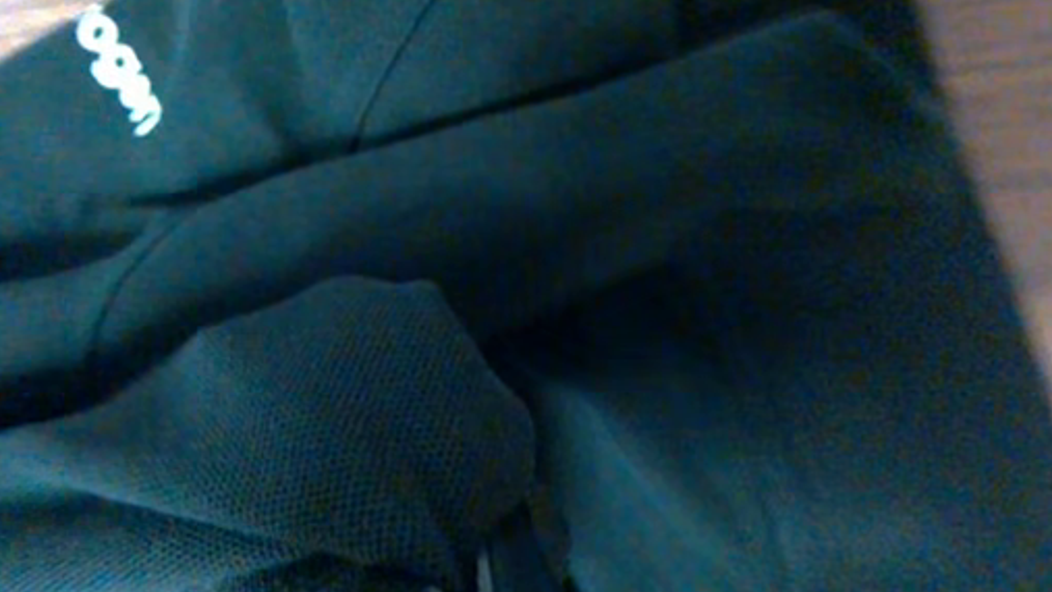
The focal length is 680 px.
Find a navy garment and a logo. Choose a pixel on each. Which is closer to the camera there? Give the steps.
Navy garment: at (530, 231), depth: about 15.9 cm
Logo: at (119, 71), depth: about 18.0 cm
Depths: 15.9 < 18.0
Answer: navy garment
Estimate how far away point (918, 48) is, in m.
0.145
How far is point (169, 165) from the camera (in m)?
0.181
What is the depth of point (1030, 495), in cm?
14.1
